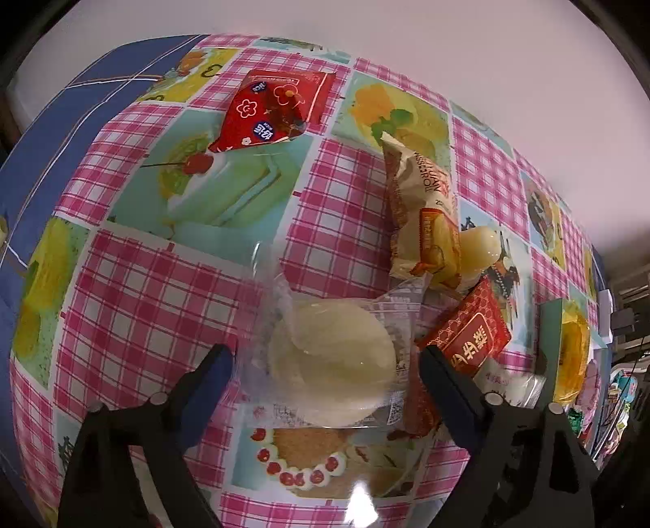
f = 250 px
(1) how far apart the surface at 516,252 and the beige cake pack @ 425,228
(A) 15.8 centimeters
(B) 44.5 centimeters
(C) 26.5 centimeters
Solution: (A)
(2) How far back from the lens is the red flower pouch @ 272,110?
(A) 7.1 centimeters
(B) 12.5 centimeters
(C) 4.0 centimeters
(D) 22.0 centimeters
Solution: (B)
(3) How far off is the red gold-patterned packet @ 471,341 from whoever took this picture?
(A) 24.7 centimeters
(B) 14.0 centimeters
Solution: (B)
